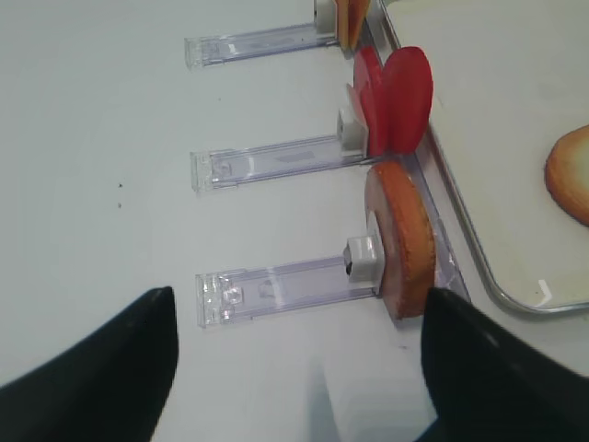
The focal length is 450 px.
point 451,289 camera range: 315mm.
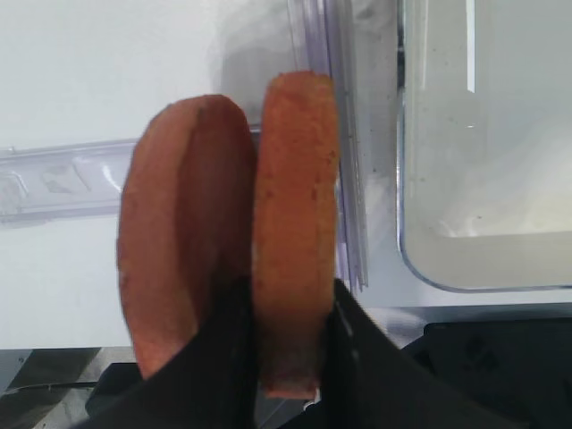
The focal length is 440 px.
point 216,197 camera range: 117mm.
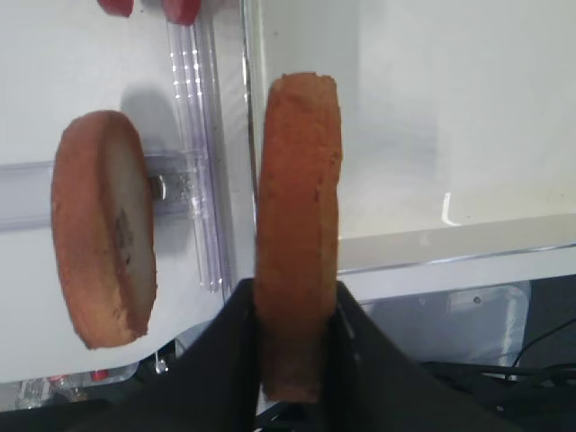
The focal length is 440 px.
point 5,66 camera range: 208mm.
